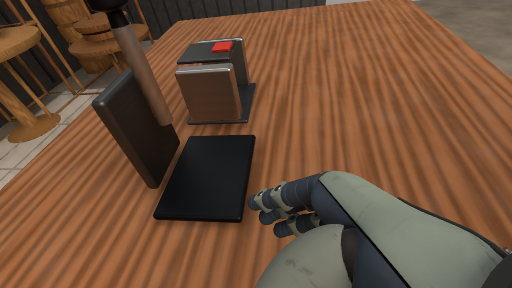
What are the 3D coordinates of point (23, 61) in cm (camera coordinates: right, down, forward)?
(-224.6, -79.7, 236.9)

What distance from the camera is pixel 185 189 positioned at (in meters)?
0.342

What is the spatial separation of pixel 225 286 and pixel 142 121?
21.7cm

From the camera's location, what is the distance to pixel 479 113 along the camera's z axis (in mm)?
395

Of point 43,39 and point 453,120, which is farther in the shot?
point 43,39

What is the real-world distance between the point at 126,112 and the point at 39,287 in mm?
222

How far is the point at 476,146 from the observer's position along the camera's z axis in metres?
0.347

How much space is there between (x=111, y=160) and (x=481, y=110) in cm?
62.4

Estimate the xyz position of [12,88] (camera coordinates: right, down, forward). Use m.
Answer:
(-2.257, -0.515, 2.273)

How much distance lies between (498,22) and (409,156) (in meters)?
3.286

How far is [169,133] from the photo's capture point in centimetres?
37.7

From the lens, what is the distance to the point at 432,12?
112.87 inches

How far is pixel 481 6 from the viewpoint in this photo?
281.1 centimetres

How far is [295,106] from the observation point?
0.473m

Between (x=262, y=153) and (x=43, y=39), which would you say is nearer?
(x=262, y=153)

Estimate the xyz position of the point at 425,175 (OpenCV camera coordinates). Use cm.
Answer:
(22.3, 4.1, 32.3)

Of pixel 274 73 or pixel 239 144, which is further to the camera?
pixel 274 73

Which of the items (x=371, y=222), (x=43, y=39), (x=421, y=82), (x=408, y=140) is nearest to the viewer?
(x=371, y=222)

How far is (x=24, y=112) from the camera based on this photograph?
193.3cm

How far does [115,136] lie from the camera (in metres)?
0.278

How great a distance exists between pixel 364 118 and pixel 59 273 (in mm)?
481

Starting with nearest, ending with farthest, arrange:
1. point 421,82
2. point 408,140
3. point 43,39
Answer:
1. point 408,140
2. point 421,82
3. point 43,39

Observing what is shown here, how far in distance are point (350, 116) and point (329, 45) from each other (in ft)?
1.033
